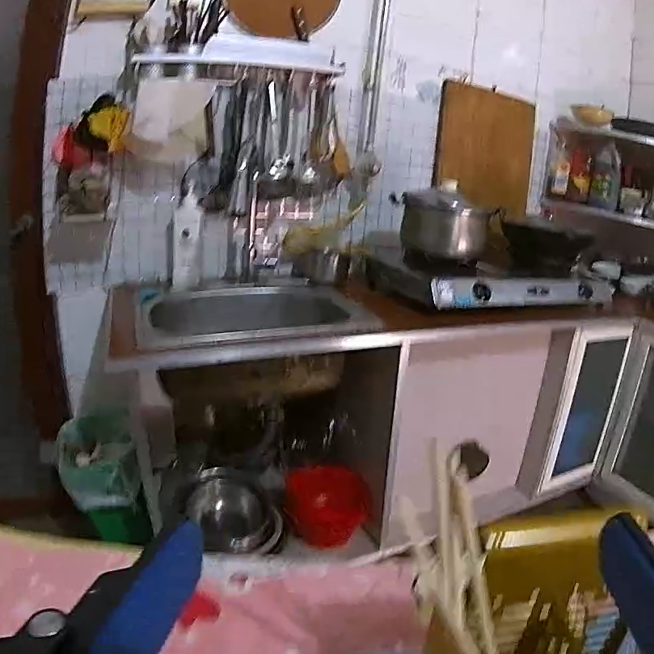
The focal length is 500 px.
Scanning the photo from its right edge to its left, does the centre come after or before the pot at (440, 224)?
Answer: After.
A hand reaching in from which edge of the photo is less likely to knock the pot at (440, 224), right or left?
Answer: Left.
